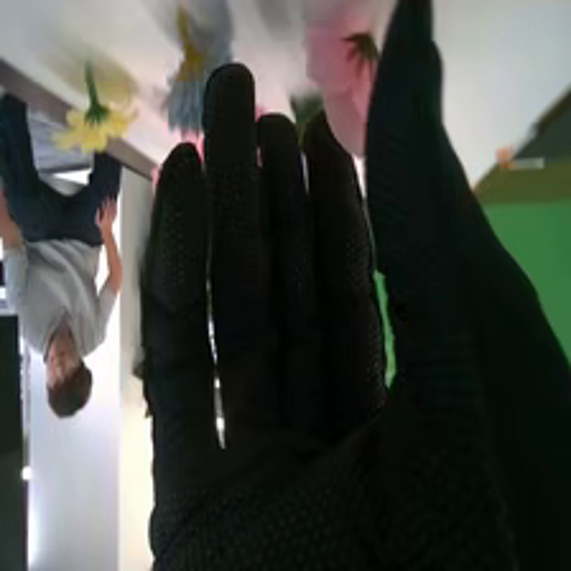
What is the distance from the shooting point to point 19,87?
166mm

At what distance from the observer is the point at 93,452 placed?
107.41 inches

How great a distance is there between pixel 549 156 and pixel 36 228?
2.053 m

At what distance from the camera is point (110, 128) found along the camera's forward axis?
0.535ft

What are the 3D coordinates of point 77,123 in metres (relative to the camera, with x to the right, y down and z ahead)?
(-0.118, -0.051, 0.160)

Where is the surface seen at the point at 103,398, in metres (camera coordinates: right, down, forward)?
(-1.769, 0.621, 2.732)

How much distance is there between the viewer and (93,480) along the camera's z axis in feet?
8.936

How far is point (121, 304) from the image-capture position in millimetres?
2744

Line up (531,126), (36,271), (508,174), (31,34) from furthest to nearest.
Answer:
(36,271) > (508,174) > (531,126) > (31,34)

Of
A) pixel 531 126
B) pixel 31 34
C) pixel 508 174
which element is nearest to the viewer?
pixel 31 34

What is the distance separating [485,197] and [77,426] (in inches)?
133.95

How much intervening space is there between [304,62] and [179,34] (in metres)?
0.063

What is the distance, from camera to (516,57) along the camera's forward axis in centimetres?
15.1

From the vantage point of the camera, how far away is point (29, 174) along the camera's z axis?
1480 millimetres

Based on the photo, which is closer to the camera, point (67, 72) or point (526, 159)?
point (67, 72)

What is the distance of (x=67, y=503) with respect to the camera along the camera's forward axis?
274.5cm

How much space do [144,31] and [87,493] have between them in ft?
11.150

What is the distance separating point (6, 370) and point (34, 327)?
1.409 m

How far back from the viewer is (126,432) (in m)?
2.807

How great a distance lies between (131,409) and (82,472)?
0.522m

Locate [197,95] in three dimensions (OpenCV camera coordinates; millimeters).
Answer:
(-40, -47, 127)

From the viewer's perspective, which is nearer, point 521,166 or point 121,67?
point 121,67

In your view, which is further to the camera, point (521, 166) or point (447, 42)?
point (521, 166)
